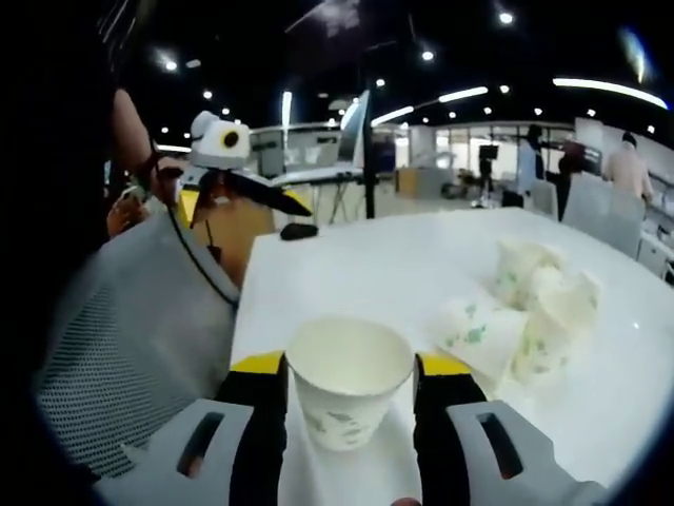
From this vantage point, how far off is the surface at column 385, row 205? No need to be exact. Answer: 447 centimetres
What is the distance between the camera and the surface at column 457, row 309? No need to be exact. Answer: 19 centimetres
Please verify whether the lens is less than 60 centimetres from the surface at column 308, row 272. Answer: yep
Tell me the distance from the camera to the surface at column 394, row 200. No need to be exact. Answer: 482 centimetres
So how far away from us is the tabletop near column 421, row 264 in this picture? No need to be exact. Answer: 39 centimetres
